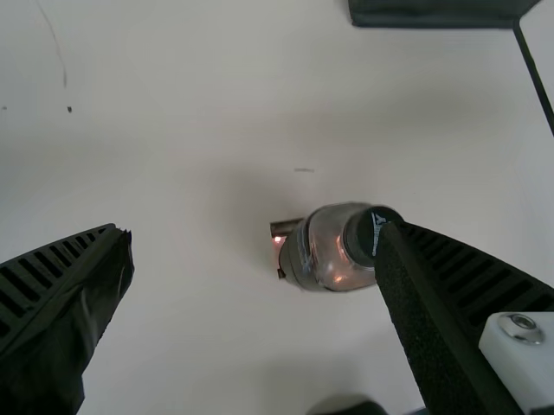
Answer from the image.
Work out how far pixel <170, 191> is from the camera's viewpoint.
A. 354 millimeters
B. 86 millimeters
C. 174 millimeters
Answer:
A
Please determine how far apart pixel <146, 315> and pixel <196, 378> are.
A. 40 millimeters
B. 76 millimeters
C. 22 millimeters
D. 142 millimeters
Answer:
B
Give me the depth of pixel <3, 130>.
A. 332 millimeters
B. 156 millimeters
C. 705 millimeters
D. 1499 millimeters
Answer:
A
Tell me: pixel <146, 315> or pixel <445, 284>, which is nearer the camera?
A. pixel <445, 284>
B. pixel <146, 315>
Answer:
A
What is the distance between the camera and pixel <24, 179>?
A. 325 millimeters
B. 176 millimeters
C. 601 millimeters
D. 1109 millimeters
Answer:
A
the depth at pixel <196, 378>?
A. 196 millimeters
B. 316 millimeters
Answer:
B
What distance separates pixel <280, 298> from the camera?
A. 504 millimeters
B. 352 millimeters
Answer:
B
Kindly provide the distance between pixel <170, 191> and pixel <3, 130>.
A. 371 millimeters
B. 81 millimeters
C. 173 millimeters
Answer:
C
